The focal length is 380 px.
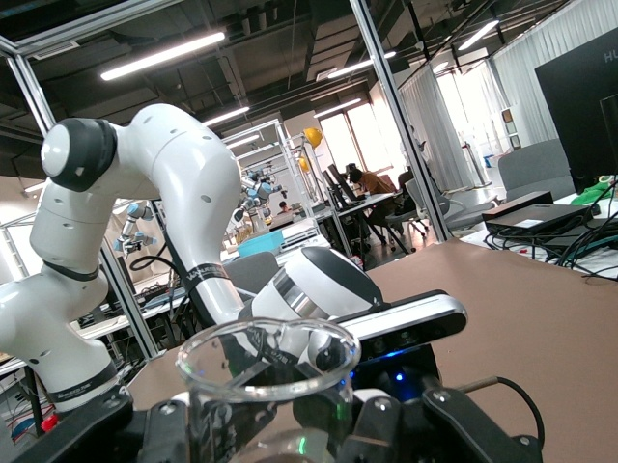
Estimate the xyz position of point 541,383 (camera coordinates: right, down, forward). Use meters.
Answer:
(0.322, 0.211, 0.517)

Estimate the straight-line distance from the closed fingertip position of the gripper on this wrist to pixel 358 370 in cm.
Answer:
6.7

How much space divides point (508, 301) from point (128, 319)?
1.242 m

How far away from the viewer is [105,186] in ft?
1.849

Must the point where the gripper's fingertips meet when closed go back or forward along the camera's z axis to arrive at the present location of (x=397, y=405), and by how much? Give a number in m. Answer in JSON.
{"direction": "back", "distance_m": 0.054}

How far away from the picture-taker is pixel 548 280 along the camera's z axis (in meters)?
0.800

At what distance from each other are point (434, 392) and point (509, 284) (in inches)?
33.88

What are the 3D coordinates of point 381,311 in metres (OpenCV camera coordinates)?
(0.044, 0.049, 0.234)

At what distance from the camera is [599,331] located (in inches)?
22.76

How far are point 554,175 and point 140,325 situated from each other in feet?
7.951

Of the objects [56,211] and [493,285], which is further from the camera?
[493,285]

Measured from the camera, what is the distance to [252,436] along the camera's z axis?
0.342 feet

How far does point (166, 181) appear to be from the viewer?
488mm

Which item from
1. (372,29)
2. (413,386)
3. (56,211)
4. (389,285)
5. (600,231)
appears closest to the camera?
(413,386)

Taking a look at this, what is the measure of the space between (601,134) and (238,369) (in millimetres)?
1054

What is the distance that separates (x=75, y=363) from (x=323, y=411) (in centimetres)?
71.2

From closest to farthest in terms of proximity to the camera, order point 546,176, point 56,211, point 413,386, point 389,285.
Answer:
point 413,386 → point 56,211 → point 389,285 → point 546,176

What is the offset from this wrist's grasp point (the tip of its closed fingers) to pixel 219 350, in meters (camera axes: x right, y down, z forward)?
(-0.023, -0.016, -0.025)

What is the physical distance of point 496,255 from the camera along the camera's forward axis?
1059mm

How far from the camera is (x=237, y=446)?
94 mm

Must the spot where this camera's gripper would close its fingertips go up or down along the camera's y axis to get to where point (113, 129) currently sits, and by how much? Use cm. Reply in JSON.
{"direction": "up", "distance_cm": 21.0}

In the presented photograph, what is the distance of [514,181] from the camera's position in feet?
8.246

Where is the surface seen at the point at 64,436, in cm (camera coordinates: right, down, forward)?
(-5.9, 4.9, 8.9)

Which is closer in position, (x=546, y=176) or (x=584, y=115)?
(x=584, y=115)

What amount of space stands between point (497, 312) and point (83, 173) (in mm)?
770

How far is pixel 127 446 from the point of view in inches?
3.81

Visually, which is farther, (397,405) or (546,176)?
(546,176)
